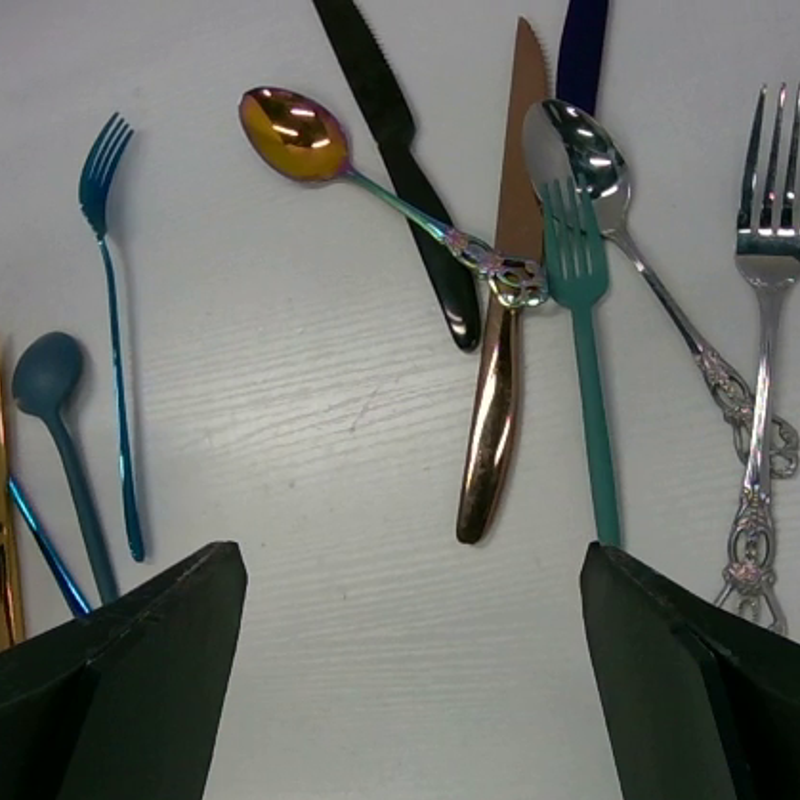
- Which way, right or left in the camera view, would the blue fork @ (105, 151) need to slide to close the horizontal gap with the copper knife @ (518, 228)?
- right
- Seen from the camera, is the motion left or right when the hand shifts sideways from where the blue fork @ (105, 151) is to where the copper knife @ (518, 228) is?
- right
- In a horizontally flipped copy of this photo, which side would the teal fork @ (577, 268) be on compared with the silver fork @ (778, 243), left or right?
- right
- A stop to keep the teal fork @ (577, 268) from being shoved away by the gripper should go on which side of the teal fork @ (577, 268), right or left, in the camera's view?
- right
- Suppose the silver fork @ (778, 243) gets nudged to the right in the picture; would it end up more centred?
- no
